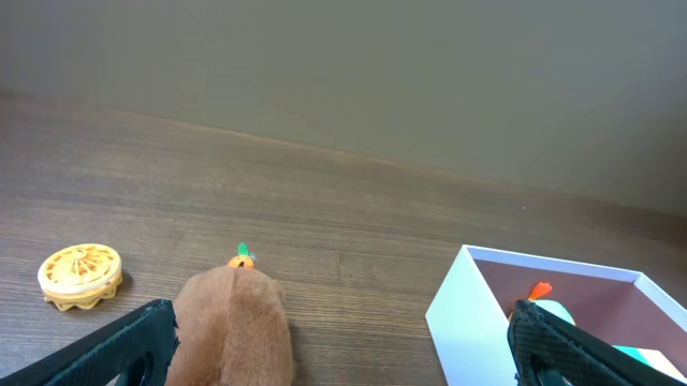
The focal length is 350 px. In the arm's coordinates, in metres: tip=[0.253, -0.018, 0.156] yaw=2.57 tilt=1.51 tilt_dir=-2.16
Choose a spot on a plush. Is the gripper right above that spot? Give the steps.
Plush: at (234, 353)
Going straight down, the gripper lands: below the picture
Offset right in the picture: about -0.034 m
Offset up in the picture: about 0.049 m
Picture right, in the arm's axes = (cos(yaw), sin(yaw)) = (cos(2.57), sin(2.57)) = (-0.841, 0.541)
Picture up, in the arm's axes = (-sin(yaw), cos(yaw)) = (-0.541, -0.841)
Move = offset right * picture right + offset up * picture up = -0.034 * (-0.841, 0.541) + 0.049 * (-0.541, -0.841) = (0.002, -0.060) m
Target = tip + move = (0.253, -0.018) + (0.002, -0.060) = (0.255, -0.078) m
Distance to move = sqrt(0.002^2 + (-0.060)^2) = 0.060 m
Lined up (within 0.02 m)? 0.060 >= 0.02, so no
